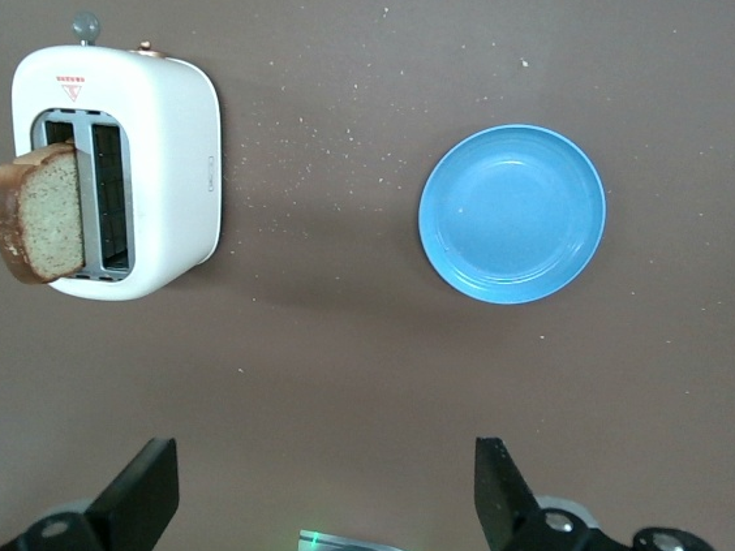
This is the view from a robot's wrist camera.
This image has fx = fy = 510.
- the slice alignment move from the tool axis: 24.1 centimetres left / 9.1 centimetres up
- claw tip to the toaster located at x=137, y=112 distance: 35.3 centimetres
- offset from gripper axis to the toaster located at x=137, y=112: 17.3 centimetres left / 16.0 centimetres up
